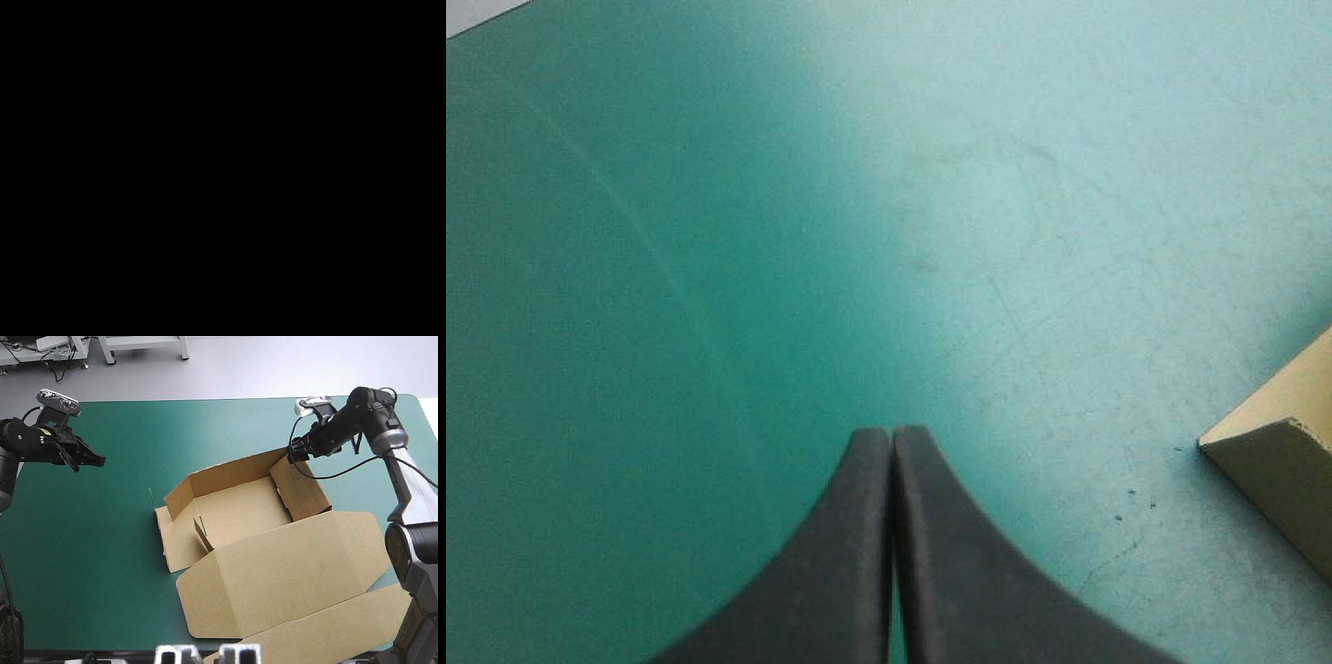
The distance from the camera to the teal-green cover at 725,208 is 40 cm.
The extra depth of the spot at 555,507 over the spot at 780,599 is 30 cm.
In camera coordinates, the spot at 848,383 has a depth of 36 cm.
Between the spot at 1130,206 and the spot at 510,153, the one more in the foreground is the spot at 1130,206.
